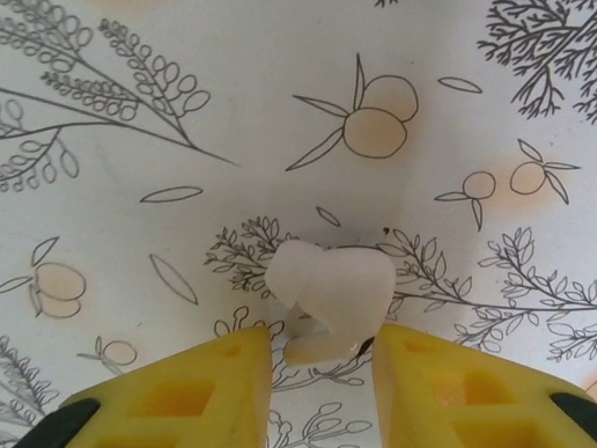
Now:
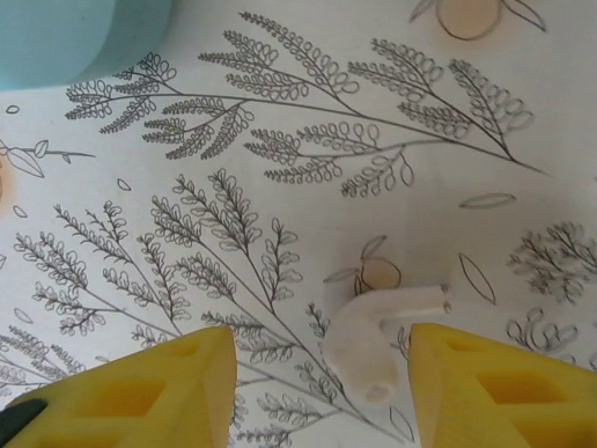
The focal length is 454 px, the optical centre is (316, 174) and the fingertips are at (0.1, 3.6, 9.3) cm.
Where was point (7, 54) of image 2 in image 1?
out of view
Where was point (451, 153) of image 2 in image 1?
[120, 138]
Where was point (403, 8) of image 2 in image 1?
out of view
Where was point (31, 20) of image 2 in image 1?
out of view
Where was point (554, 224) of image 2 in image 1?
[249, 218]
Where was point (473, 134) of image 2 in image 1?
[143, 116]
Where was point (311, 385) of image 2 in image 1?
[1, 410]
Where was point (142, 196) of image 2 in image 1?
out of view
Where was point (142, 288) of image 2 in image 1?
out of view
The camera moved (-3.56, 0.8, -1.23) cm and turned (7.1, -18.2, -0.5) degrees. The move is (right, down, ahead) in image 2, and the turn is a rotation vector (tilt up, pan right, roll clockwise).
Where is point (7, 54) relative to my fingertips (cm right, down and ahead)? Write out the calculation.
Same point in image 1: out of view, so can't triangulate
Estimated depth: about 8.4 cm
Right of the camera = (x - centre x) * depth / focal length = (7 - 316) * 8.4 / 454 = -5.7 cm
Down from the camera = (y - centre y) * depth / focal length = (54 - 174) * 8.4 / 454 = -2.2 cm
From the fingertips = (right, down, depth) - fingertips = (-5.7, -2.2, 8.4) - (0.1, 3.6, 9.3) = (-5.8, -5.8, -0.9) cm
Between the fingers? no
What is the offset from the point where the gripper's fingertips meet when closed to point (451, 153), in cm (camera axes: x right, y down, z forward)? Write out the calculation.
Same point in image 1: (120, 138)
Lens distortion: small
With the camera's turn undone = (120, 138) rotated by (-7.1, 18.2, 0.5) degrees = (276, 194)
Parallax in x = 276 - 451 = -175 px
Pixels from centre = 276 - 316 = -40 px
Depth = (focal length * move right - pixels from centre * move ahead) / parallax = (454 * (-3.56) - (-40) * (-1.23)) / (-175) = (-1616.24 - 49.2) / (-175) = -1665.44 / (-175) = 9.5 cm
Right of the camera = (x - centre x) * depth / focal length = (451 - 316) * 9.5 / 454 = 2.8 cm
Down from the camera = (y - centre y) * depth / focal length = (153 - 174) * 9.5 / 454 = -0.4 cm
From the fingertips = (right, down, depth) - fingertips = (2.8, -0.4, 9.5) - (0.1, 3.6, 9.3) = (2.7, -4.0, 0.2) cm
Between the fingers? no
